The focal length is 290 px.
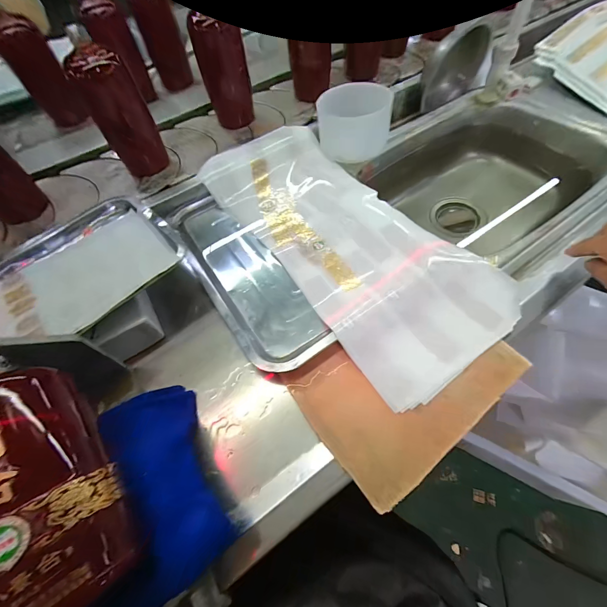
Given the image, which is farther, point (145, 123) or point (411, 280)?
point (145, 123)

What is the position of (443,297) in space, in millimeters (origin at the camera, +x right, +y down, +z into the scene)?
(166, -7, 341)

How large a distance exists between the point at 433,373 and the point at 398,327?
0.194ft

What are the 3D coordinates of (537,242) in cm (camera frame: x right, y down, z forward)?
(31.7, -8.3, 39.2)

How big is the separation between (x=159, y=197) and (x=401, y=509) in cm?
95.3

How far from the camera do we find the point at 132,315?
334 millimetres

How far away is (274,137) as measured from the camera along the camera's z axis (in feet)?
1.74

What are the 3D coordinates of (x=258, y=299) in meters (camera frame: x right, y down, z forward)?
(-0.059, -0.005, 0.381)

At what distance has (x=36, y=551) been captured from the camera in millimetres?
165

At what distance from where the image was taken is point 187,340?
14.62 inches

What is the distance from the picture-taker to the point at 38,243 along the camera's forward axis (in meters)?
0.40

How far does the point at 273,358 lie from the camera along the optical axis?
328mm

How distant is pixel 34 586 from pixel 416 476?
0.27 metres

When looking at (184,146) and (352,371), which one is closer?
(352,371)

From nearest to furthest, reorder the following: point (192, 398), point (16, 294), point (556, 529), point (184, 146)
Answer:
point (192, 398) < point (16, 294) < point (184, 146) < point (556, 529)

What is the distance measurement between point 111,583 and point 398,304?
1.092 ft

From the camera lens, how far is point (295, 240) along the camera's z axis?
17.01 inches

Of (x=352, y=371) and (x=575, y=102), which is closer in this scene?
(x=352, y=371)

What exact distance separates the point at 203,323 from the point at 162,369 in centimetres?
7.3

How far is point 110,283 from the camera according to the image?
0.37m

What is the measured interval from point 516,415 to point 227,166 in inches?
31.35

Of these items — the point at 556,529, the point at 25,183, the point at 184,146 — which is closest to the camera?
the point at 25,183

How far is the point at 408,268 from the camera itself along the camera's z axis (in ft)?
1.19
